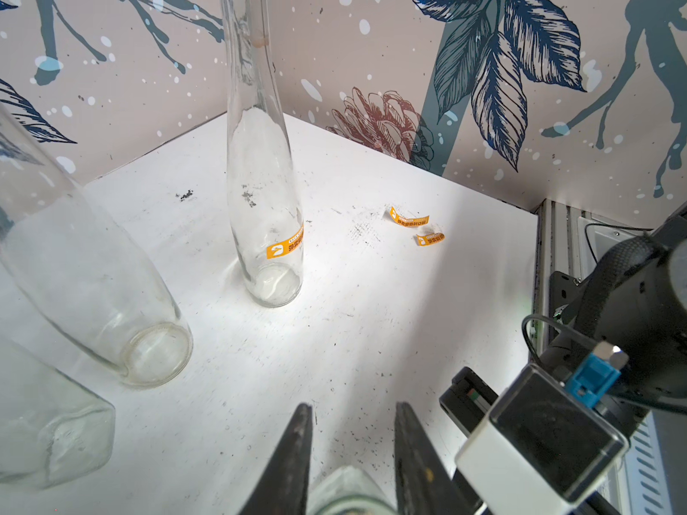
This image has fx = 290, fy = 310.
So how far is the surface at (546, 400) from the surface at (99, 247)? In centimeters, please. approximately 24.7 centimetres
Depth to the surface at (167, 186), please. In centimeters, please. approximately 50.4 centimetres
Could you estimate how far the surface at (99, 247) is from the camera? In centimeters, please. approximately 18.8 centimetres
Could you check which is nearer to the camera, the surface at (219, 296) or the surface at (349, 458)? the surface at (349, 458)
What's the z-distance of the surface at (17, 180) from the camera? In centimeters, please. approximately 15.5 centimetres
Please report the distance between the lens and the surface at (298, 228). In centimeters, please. approximately 30.6 centimetres
